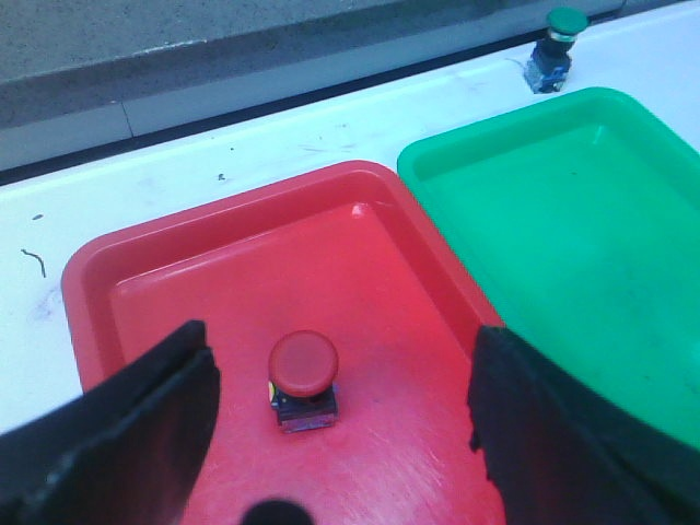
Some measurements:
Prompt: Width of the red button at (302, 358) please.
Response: approximately 0.036 m

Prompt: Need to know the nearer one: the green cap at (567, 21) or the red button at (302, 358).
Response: the red button

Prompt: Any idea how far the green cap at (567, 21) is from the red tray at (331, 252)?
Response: approximately 0.328 m

